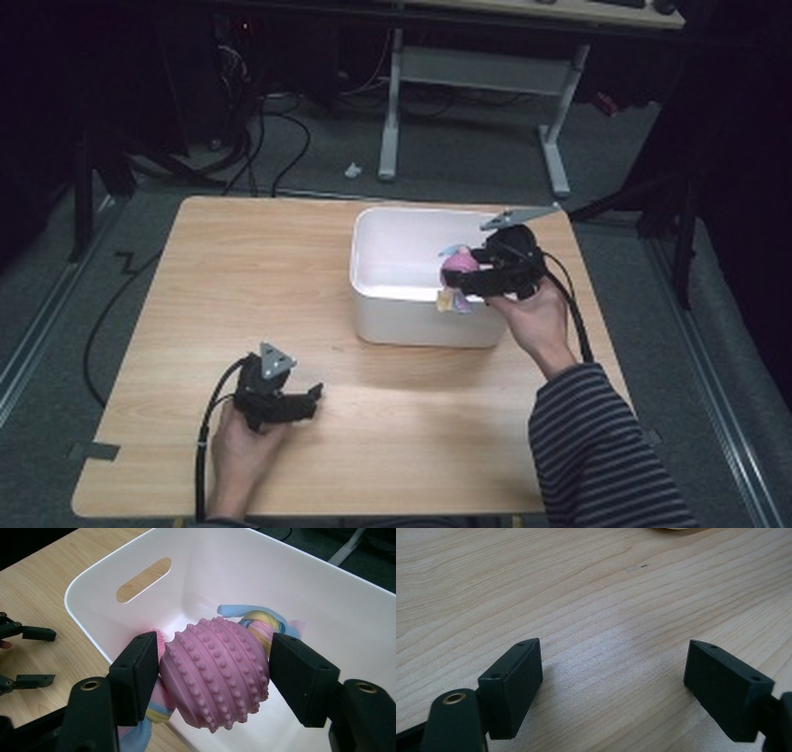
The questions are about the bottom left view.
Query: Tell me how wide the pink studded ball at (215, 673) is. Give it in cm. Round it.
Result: 5 centimetres or so.
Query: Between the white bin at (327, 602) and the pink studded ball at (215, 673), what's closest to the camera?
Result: The pink studded ball, it seems.
